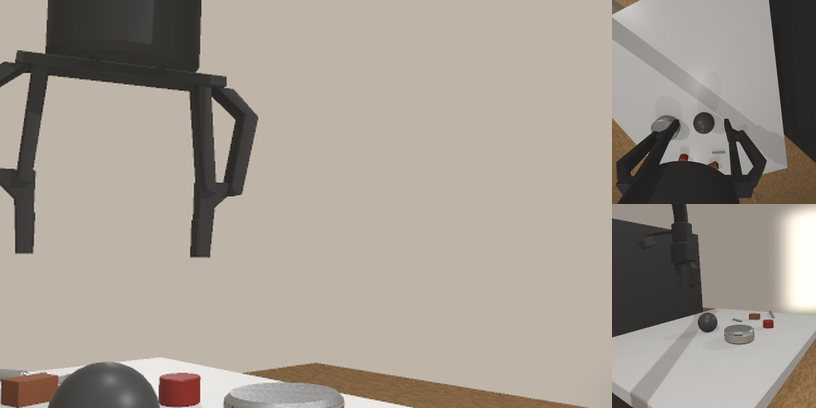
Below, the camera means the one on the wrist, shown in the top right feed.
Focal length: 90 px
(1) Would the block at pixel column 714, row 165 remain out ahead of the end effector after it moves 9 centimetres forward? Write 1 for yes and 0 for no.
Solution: 1
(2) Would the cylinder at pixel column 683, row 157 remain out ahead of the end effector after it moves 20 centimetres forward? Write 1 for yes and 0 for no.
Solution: 0
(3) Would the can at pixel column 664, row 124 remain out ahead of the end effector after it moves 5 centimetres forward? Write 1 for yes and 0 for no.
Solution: 1
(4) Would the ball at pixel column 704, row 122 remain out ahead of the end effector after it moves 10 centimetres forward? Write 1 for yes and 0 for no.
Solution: 0
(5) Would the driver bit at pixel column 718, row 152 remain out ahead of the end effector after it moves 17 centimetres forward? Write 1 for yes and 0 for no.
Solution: 0
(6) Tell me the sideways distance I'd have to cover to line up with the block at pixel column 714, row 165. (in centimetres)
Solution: 2.6 right
